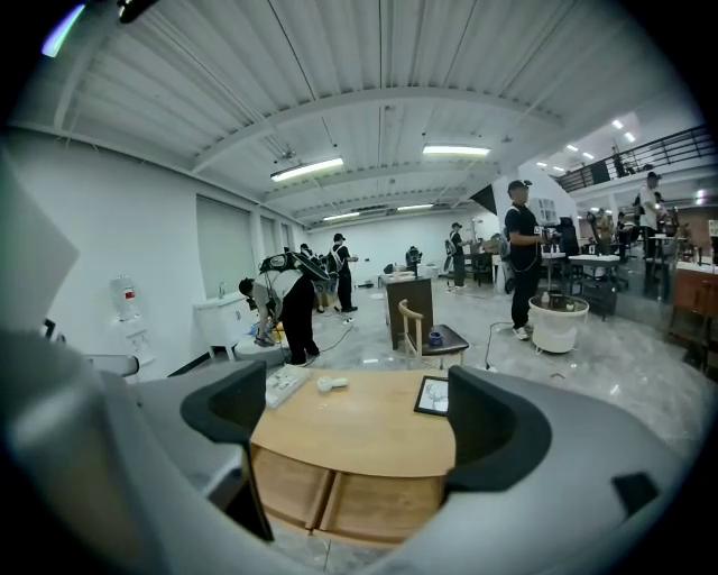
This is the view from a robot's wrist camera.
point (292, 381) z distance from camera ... 729 mm.
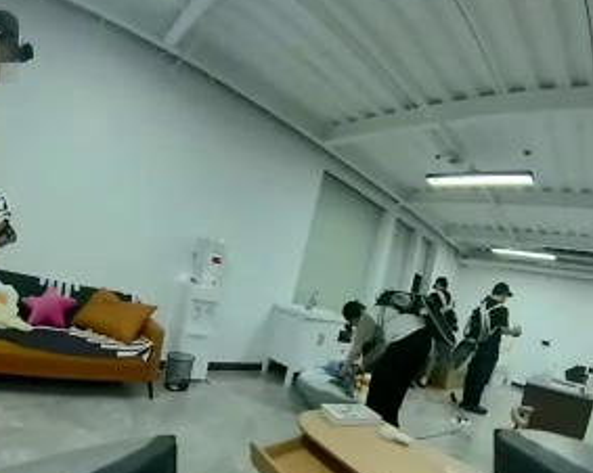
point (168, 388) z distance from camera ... 2263 mm.
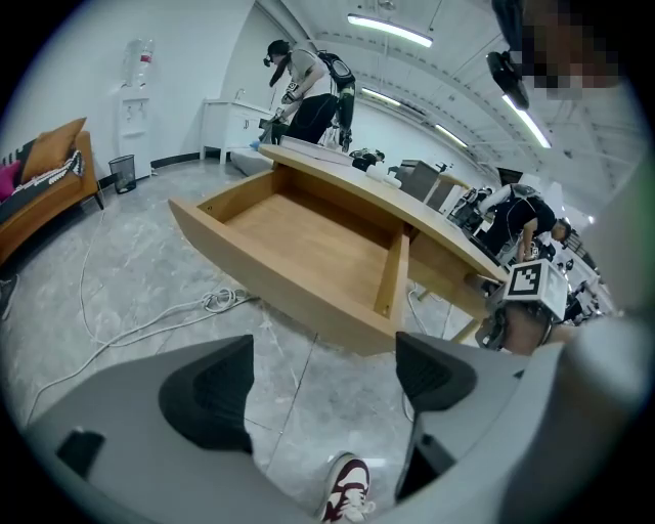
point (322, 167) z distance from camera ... 306 mm.
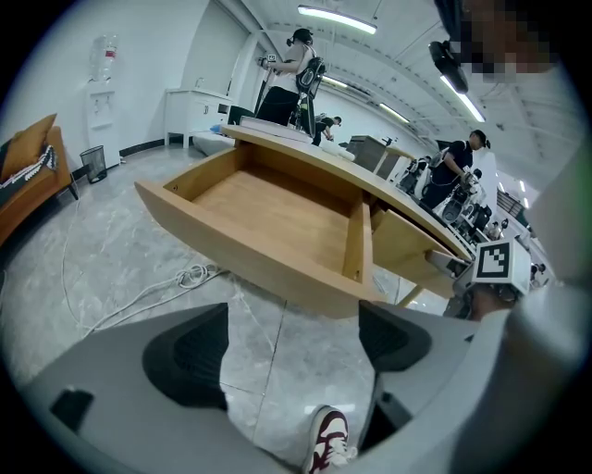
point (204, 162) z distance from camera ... 216 mm.
